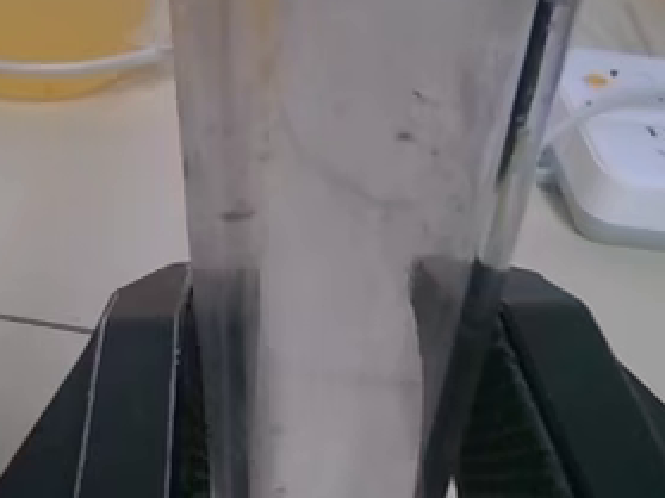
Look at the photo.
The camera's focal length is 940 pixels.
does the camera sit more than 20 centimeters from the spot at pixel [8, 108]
Yep.

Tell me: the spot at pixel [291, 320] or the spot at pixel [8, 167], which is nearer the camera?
The spot at pixel [291, 320].

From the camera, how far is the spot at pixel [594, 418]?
7.0 centimeters.

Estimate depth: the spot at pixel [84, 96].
31.2 centimeters.

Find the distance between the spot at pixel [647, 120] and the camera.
33.3 centimeters.

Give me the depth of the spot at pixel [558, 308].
8.1 centimeters.

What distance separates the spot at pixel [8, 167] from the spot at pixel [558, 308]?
22.8 centimeters.

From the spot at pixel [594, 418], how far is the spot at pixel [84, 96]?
27.1 centimeters.

